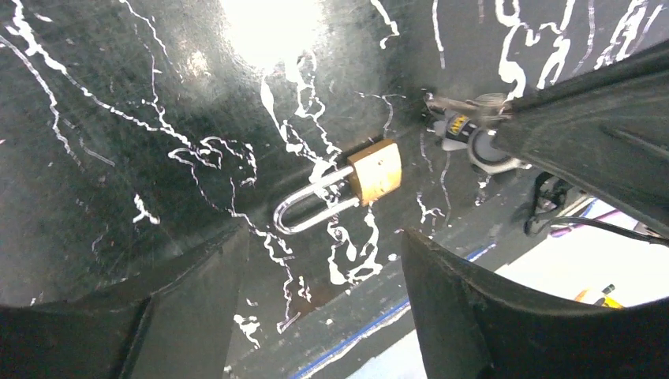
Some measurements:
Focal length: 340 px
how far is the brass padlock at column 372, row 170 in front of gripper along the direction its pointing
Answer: 0.041 m
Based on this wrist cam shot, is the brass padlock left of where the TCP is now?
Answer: No
